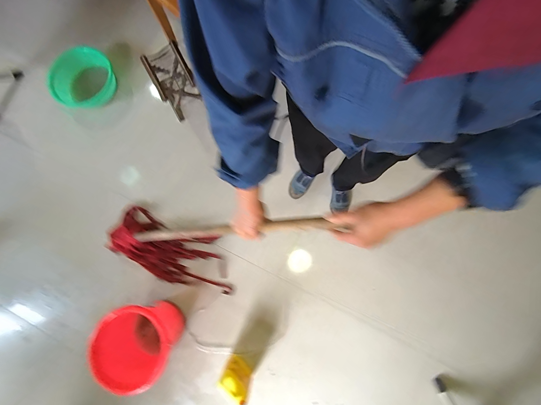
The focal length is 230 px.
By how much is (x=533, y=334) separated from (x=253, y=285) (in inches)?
53.18

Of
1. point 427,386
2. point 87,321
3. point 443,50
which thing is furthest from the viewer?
point 87,321

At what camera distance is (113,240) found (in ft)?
3.739

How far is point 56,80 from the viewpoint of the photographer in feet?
3.958

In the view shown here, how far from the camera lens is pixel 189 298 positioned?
114.4 cm

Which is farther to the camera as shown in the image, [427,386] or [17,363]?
[17,363]

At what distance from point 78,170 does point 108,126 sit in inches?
15.13

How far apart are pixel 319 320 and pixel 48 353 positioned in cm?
145.5

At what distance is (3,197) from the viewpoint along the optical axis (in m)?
1.354

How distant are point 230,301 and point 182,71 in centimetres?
117.3

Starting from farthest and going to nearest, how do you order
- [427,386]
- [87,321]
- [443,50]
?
[87,321]
[427,386]
[443,50]

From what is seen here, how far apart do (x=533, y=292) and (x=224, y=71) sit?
174.2 cm

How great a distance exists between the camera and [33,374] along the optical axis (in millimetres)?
1228

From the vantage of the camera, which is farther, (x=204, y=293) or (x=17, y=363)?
(x=17, y=363)

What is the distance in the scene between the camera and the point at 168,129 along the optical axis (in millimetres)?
1552

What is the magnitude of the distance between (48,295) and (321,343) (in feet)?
4.708

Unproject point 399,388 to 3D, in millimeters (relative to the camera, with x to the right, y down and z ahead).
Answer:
(588, 845, 1060)

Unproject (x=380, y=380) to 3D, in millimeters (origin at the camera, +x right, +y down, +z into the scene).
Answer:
(509, 825, 1080)

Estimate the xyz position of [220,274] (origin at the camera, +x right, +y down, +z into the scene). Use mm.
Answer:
(-252, 363, 1174)

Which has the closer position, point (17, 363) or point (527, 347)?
point (527, 347)

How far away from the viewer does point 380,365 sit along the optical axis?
1.102 meters

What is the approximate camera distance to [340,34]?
0.209 meters

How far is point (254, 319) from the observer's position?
3.799ft
